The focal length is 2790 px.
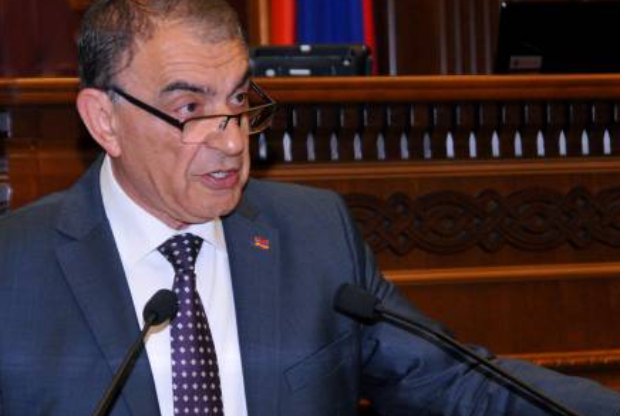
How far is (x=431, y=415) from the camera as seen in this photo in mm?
4445

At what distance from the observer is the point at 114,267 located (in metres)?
4.30

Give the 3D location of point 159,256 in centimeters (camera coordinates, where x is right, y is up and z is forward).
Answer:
(-24, -8, 443)

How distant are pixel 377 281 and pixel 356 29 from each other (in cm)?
568

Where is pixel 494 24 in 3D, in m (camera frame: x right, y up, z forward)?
(0.67, 0.67, 10.16)

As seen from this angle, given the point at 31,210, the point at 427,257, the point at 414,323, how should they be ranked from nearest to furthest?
the point at 414,323 → the point at 31,210 → the point at 427,257

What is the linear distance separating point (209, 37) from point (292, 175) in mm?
1922

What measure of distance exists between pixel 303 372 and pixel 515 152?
214cm

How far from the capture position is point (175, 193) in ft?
14.1

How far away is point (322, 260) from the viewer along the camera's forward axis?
4574mm

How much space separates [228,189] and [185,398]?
0.34 meters

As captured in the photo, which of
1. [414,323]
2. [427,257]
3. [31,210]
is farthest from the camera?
[427,257]

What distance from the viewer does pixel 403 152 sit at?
6.33 meters

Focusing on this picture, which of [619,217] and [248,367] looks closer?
[248,367]

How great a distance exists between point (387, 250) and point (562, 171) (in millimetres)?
492

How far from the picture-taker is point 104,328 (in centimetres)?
415

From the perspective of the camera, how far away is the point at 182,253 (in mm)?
4368

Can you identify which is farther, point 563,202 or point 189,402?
point 563,202

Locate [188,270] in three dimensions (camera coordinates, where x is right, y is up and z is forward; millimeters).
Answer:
(-189, -97, 4337)

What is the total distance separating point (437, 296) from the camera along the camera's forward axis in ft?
20.3

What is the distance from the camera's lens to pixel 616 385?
20.3 ft

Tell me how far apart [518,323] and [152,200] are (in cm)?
201

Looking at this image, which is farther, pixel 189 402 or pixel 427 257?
pixel 427 257
